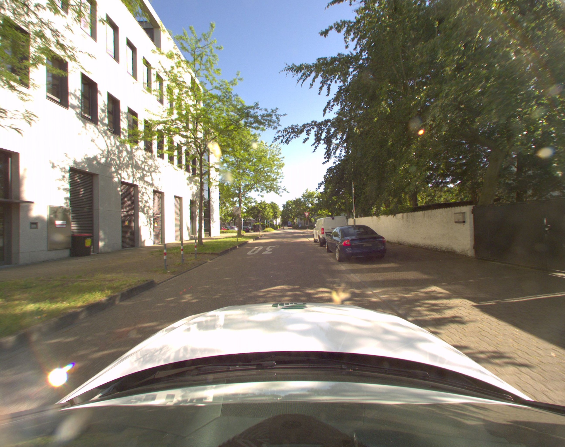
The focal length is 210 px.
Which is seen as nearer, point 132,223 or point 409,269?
point 409,269

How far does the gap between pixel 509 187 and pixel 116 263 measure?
1616cm

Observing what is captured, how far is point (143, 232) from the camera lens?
49.2 ft

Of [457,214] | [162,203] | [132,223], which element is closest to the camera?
[457,214]

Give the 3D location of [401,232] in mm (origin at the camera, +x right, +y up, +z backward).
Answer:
(6544, -553, -12069)

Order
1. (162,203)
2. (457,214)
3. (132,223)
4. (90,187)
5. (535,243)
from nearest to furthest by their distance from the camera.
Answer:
(535,243) → (457,214) → (90,187) → (132,223) → (162,203)

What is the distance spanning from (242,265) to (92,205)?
32.0ft

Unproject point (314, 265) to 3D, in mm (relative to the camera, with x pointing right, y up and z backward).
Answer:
(1049, -1585, -7867)

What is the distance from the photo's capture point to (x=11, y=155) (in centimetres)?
827

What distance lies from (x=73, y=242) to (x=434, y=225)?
16.6 metres

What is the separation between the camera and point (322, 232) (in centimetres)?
1350

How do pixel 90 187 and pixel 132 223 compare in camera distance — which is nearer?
pixel 90 187

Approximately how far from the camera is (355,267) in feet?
24.0

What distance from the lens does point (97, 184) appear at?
1150 centimetres

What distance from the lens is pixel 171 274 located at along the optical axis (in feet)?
23.0

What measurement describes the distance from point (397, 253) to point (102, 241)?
15.2 metres

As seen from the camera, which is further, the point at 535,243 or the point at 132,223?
the point at 132,223

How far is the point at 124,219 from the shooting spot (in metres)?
13.5

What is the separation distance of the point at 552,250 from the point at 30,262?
16986 millimetres

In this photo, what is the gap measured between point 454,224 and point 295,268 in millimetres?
6332

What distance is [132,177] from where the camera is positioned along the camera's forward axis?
14.0m

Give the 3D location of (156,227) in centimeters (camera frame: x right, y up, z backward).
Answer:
(-1030, -40, -1679)

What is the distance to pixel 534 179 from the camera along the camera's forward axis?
811cm
